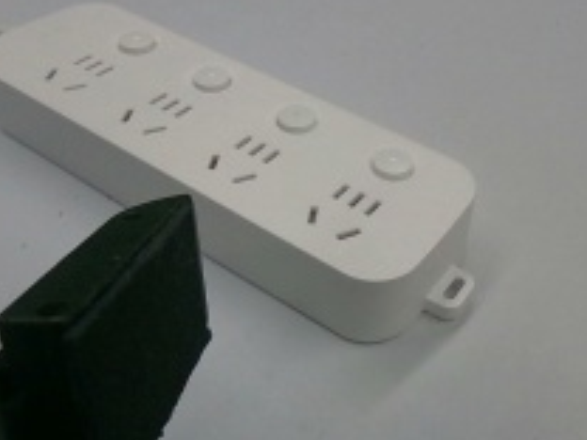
Q: Tell me the distance from the viewpoint to the spot at pixel (385,260). Reply in plain English.
A: The z-distance from the camera to the spot at pixel (385,260) is 7.0 inches.
Q: Could you estimate how far the spot at pixel (328,105) is from the camera? Reply in plain English.
A: The z-distance from the camera to the spot at pixel (328,105) is 9.3 inches.
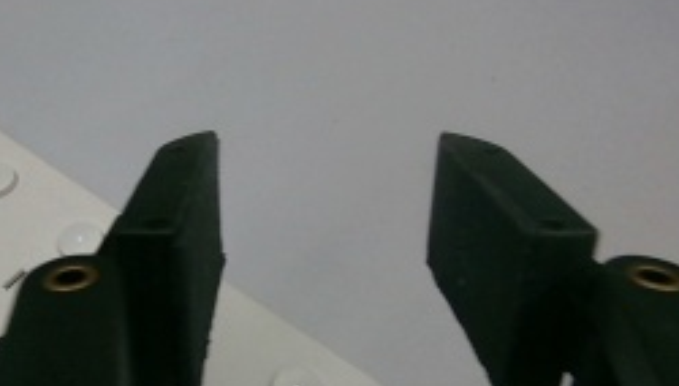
Q: Tell me the distance from the viewpoint to the spot at pixel (514,243). Reply in plain English.
A: The z-distance from the camera to the spot at pixel (514,243) is 3.3 inches.
Q: Could you estimate how far the spot at pixel (50,12) is from the camera? Reply in plain English.
A: The z-distance from the camera to the spot at pixel (50,12) is 12.0 inches.
